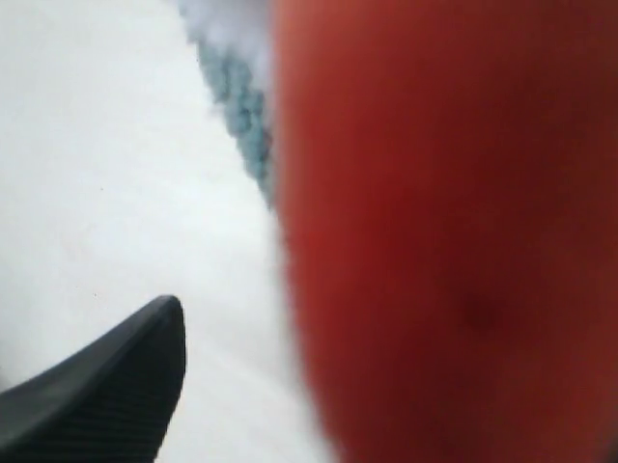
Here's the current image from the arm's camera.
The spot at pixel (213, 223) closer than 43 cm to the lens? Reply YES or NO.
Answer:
YES.
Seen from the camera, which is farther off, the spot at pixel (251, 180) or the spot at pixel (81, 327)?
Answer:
spot at pixel (81, 327)
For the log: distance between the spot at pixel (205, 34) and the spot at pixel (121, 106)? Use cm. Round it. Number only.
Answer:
8
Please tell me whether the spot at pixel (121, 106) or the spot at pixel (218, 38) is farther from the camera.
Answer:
spot at pixel (121, 106)
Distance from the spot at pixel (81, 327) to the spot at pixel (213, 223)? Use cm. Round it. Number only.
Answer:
14
